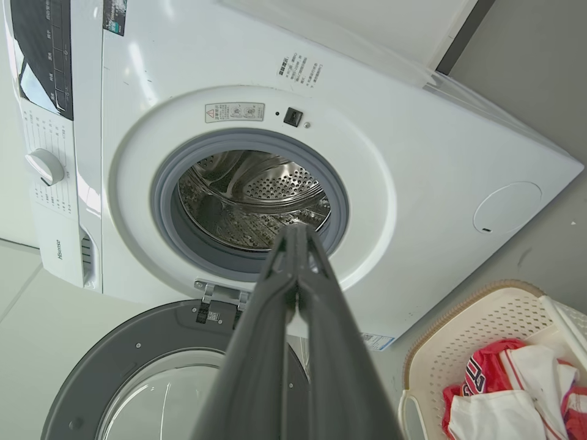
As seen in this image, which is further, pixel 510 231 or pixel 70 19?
pixel 510 231

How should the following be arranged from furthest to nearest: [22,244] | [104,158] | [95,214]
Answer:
[22,244], [95,214], [104,158]

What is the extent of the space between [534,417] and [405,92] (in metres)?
0.473

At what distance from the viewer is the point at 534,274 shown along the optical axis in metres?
0.527

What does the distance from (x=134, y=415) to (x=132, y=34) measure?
0.584 meters

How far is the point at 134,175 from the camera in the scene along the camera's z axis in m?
0.472

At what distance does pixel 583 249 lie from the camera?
46.4 cm

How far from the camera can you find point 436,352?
1.780 feet

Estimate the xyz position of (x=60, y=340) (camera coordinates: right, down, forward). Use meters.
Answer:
(-0.722, 0.372, 0.911)

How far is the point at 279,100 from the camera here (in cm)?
40.2

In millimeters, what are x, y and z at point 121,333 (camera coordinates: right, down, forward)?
(-316, 209, 549)

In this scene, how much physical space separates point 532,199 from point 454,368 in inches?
12.99

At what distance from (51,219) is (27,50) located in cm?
28.5

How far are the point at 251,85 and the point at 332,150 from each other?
14.7 cm

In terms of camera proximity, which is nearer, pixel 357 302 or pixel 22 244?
pixel 357 302

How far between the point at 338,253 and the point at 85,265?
50.0 centimetres

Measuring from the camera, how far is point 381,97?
385 millimetres

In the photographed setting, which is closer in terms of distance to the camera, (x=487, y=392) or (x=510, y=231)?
(x=487, y=392)

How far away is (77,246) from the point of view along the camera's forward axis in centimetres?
55.4

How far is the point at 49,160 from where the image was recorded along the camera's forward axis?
442mm

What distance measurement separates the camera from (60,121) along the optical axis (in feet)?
1.345

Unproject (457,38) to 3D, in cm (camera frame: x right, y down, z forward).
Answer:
(46.8, -52.0, 84.9)

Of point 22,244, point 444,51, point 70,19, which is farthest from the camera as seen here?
point 22,244
